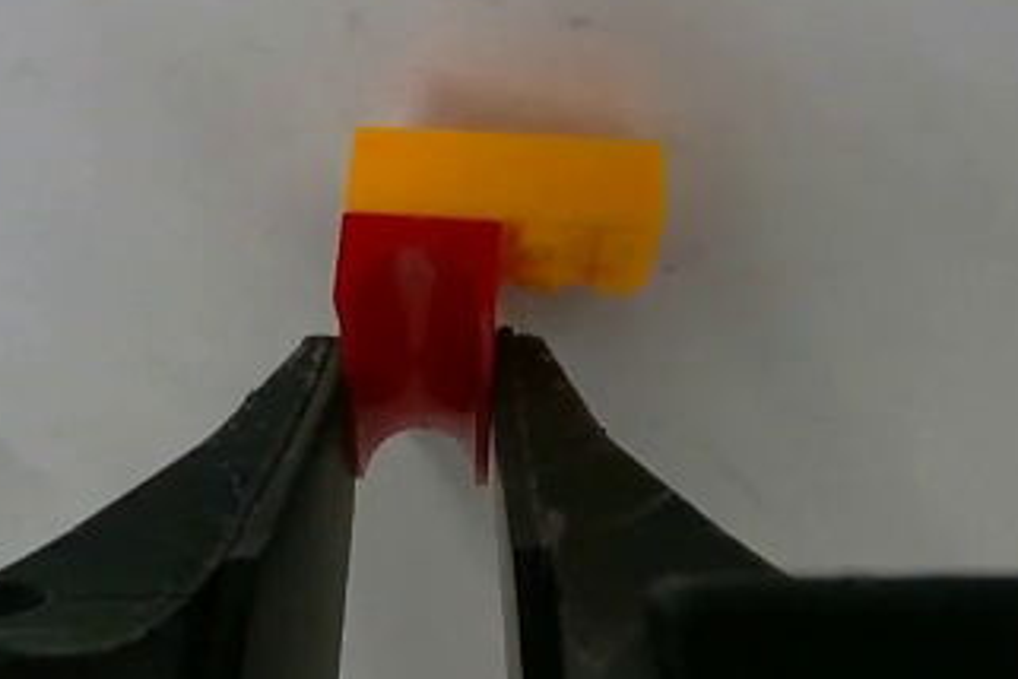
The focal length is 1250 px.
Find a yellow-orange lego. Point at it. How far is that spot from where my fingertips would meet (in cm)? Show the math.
Where the fingertips would meet: pixel (417, 362), depth ≈ 14.9 cm
Yellow-orange lego: pixel (578, 201), depth ≈ 12.4 cm
Ahead = object depth - fingertip depth = 12.4 - 14.9 = -2.5 cm
Right of the fingertips ≈ 1.7 cm
Down from the fingertips ≈ -1.9 cm
Straight-line distance = sqrt(ahead^2 + right^2 + down^2) = sqrt((-2.5)^2 + 1.7^2 + (-1.9)^2) = 3.6 cm
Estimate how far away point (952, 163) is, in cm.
13.6
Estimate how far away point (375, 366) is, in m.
0.128
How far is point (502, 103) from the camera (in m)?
0.139
